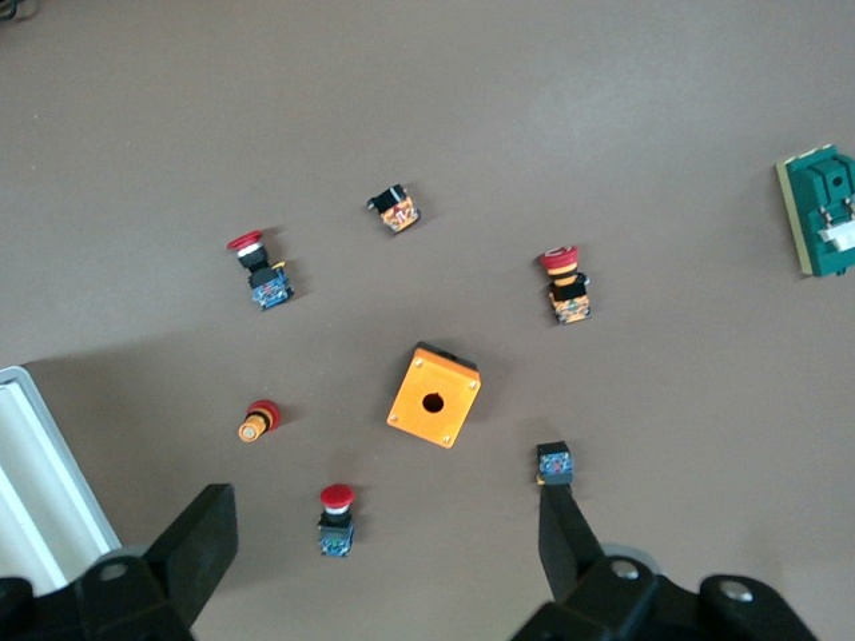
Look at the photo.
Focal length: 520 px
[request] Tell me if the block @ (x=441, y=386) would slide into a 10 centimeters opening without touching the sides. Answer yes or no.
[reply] yes
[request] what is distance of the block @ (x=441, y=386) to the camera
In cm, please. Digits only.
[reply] 51.5
